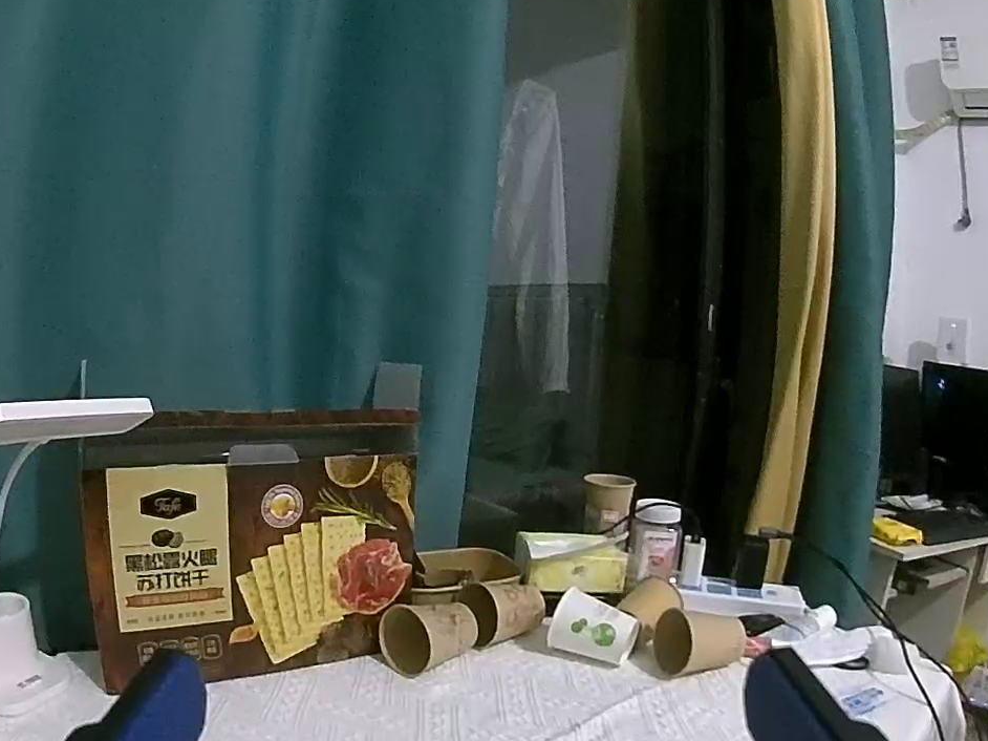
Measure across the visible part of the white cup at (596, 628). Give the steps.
True size ~ 9.1 cm
Edge pixels: (554, 614), (636, 642)
Apparent size = sqrt((636 - 554)**2 + (642 - 614)**2) = 87 px
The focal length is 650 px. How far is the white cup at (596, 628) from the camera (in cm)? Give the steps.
Distance = focal length * true size / apparent size = 650 * 9.1 / 87 = 68.0 cm
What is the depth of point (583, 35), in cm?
111.5
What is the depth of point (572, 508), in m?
1.496
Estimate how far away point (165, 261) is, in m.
0.556
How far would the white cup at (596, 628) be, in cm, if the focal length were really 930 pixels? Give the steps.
Distance = focal length * true size / apparent size = 930 * 9.1 / 87 = 97.3 cm
